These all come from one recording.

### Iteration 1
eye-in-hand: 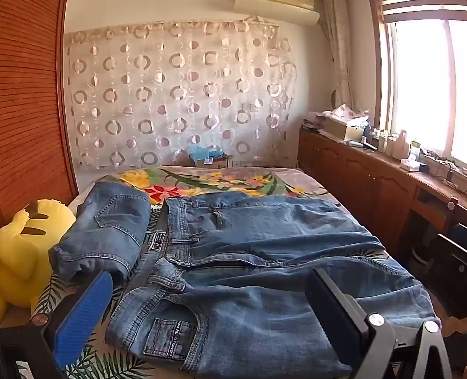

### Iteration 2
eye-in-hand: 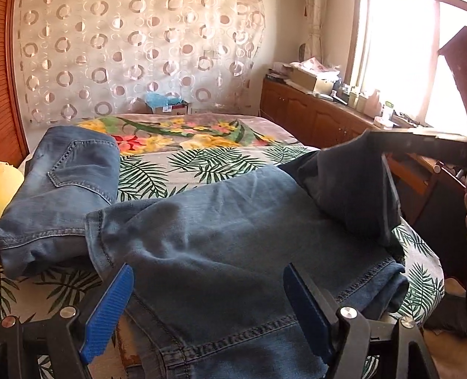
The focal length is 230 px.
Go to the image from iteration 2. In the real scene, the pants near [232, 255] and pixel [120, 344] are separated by 0.12 m, point to point.

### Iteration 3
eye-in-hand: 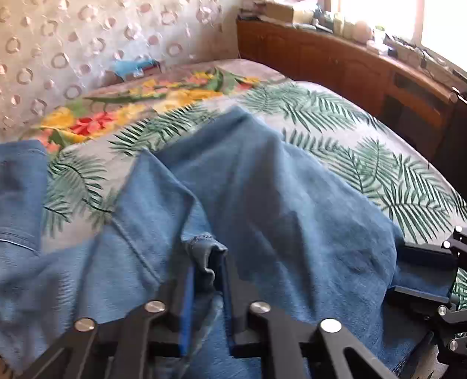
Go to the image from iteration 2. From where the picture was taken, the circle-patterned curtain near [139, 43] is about 1.49 m away.
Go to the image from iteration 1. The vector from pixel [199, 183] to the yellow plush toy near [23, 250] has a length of 1.05 m.
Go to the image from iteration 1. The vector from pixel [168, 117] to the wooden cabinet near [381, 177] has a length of 1.79 m.
